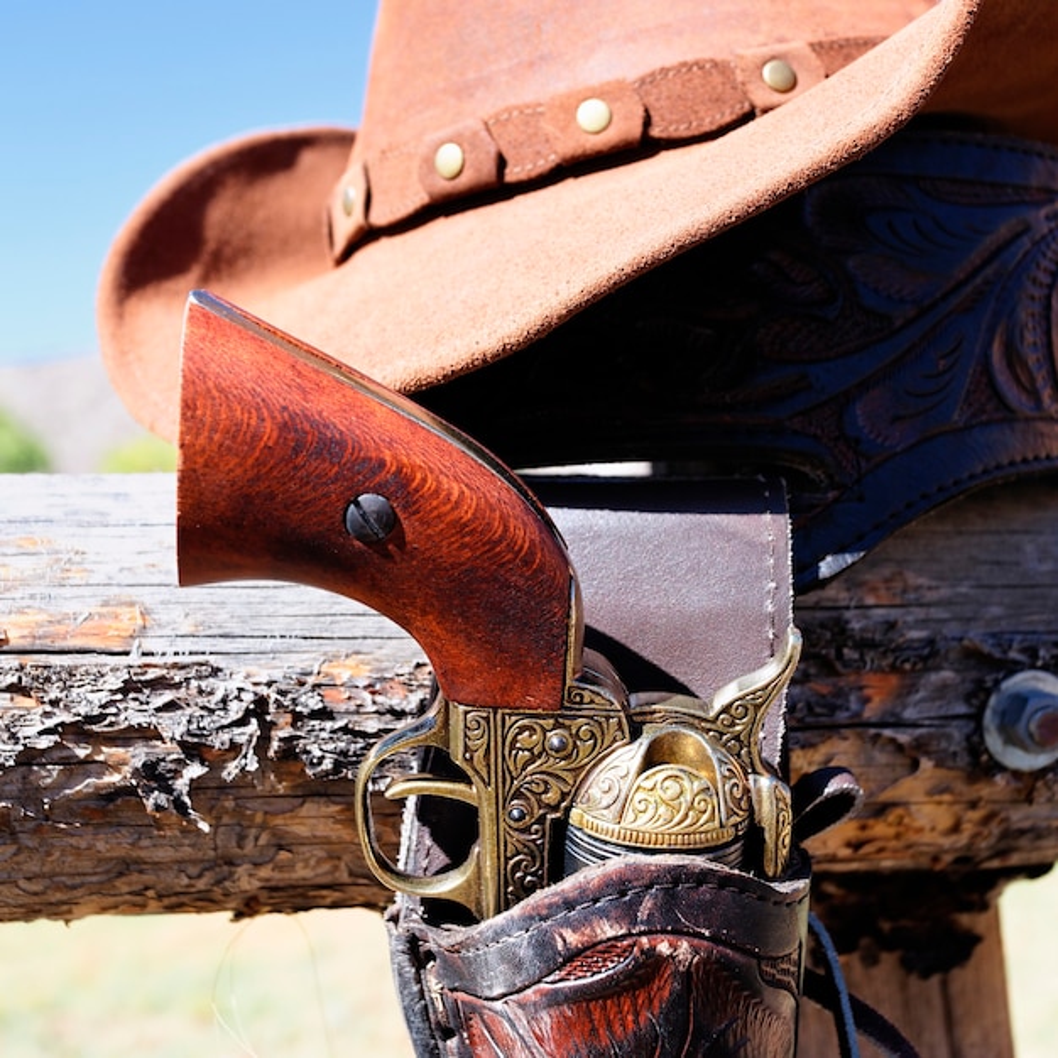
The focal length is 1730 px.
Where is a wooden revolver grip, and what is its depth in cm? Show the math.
Position in the image: (340, 455)
Endpoints: (185, 374), (577, 665)
Apparent size = sqrt((577 - 185)^2 + (665 - 374)^2) = 488 px
True size ≈ 11.0 cm
Depth = focal length * true size / apparent size = 1730 * 11.0 / 488 = 39.0 cm
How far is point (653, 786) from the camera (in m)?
0.40
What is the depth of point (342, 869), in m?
0.51
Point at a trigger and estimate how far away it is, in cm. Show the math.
Position in the image: (431, 788)
Endpoints: (387, 786), (472, 791)
Apparent size = sqrt((472 - 387)^2 + (791 - 786)^2) = 85 px
True size ≈ 2.0 cm
Depth = focal length * true size / apparent size = 1730 * 2.0 / 85 = 40.7 cm
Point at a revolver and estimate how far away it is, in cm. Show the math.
Position in the image: (467, 616)
Endpoints: (183, 347), (776, 874)
Apparent size = sqrt((776 - 183)^2 + (874 - 347)^2) = 793 px
True size ≈ 18.2 cm
Depth = focal length * true size / apparent size = 1730 * 18.2 / 793 = 39.7 cm
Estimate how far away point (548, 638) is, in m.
0.40
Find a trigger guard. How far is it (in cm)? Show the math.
Position in the image: (463, 793)
Endpoints: (399, 730), (433, 898)
Apparent size = sqrt((433 - 399)^2 + (898 - 730)^2) = 171 px
True size ≈ 4.1 cm
Depth = focal length * true size / apparent size = 1730 * 4.1 / 171 = 41.5 cm
